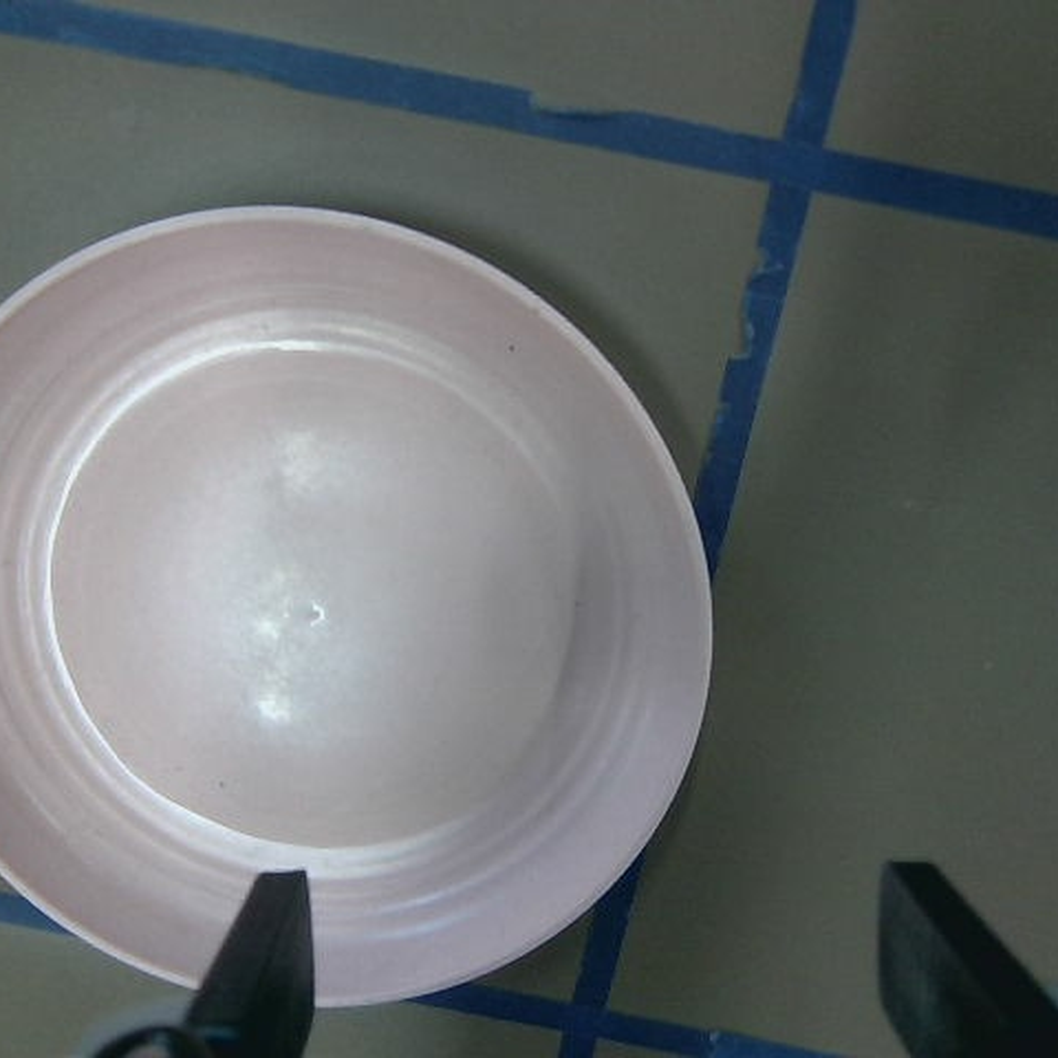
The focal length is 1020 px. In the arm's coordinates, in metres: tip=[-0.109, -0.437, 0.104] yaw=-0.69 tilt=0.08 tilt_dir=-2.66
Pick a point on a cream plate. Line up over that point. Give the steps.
Cream plate: pixel (292, 545)
Where the gripper would land: (573, 672)
Error right in the image ~ -0.072 m
Error up in the image ~ 0.035 m
Image right, in the arm's axes = (cos(yaw), sin(yaw)) = (cos(-0.69), sin(-0.69)) = (0.771, -0.637)
Image up, in the arm's axes = (-sin(yaw), cos(yaw)) = (0.637, 0.771)
Move = error right * image right + error up * image up = -0.072 * (0.771, -0.637) + 0.035 * (0.637, 0.771) = (-0.033, 0.073) m
Goal = tip + move = (-0.109, -0.437) + (-0.033, 0.073) = (-0.142, -0.364) m
Length of the move = sqrt((-0.033)**2 + 0.073**2) = 0.080 m
Lined up before moving (within 0.02 m)? 0.080 >= 0.02, so no
